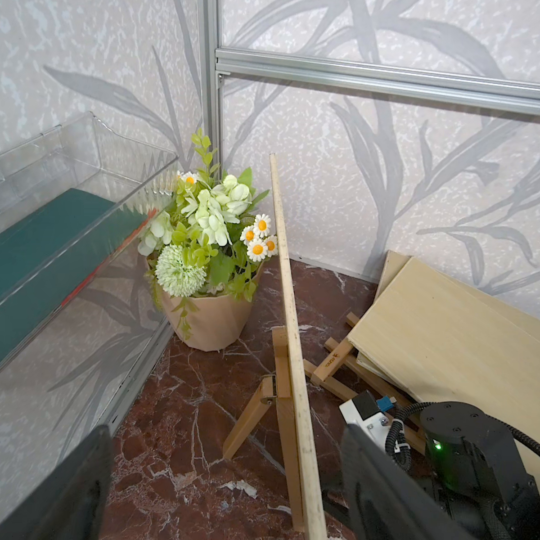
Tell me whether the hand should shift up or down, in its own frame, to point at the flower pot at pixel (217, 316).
Down
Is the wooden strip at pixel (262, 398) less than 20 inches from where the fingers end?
Yes
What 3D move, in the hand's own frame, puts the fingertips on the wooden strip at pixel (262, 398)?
1.6 inches to the right, 7.3 inches down, 7.0 inches forward
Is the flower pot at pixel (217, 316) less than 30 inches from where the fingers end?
Yes
